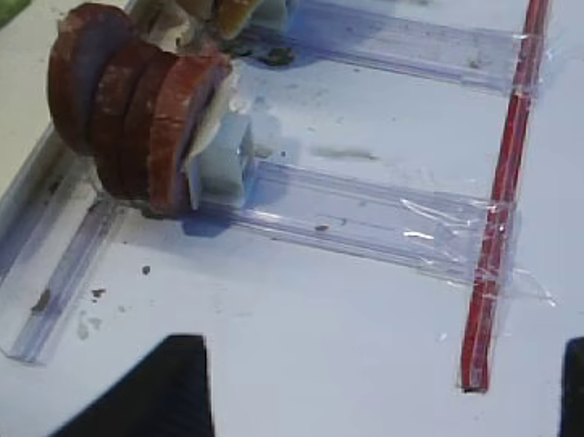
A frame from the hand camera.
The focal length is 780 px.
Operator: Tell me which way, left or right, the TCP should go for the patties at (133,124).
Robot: left
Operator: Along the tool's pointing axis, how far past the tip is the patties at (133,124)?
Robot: 19 centimetres
